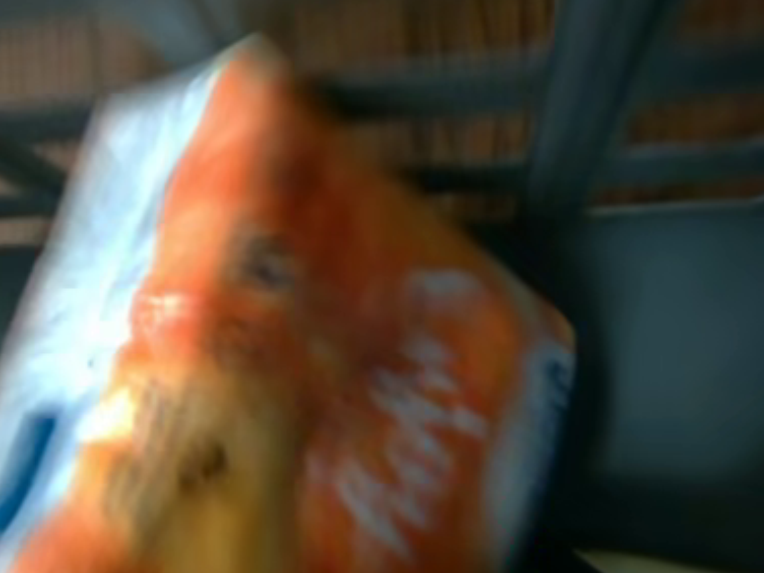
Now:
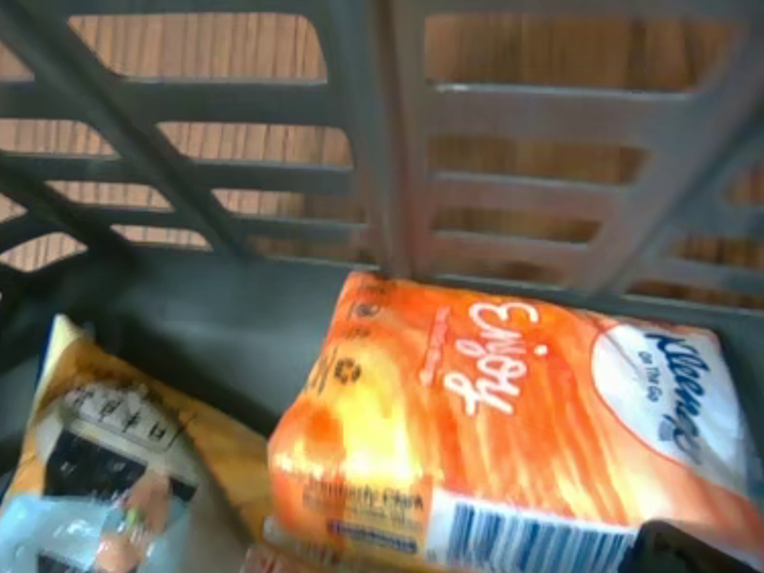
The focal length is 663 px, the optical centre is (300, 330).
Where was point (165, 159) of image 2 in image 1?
out of view
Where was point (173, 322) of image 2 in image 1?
out of view
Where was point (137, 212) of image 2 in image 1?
out of view
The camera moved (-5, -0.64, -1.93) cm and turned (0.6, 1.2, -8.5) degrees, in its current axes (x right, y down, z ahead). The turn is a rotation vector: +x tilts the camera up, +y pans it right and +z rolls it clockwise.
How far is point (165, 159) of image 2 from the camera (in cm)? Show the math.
In image 1: out of view, so can't triangulate
Estimated depth ≈ 9.8 cm
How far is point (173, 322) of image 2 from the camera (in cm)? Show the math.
In image 1: out of view, so can't triangulate
Estimated depth ≈ 15.9 cm
